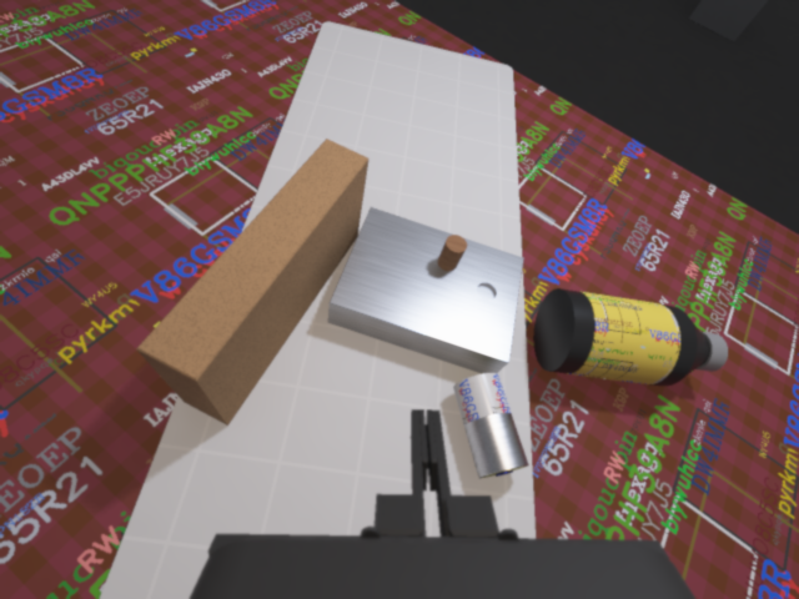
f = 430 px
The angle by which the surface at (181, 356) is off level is 0 deg.
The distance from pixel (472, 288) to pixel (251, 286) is 164 millimeters.
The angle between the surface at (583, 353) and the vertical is 34 deg.
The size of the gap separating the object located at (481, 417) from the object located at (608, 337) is 41 millimeters.
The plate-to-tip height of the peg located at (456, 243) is 25 millimeters.
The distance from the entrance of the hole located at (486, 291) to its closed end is 4 millimeters.
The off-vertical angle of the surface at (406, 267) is 90 deg.
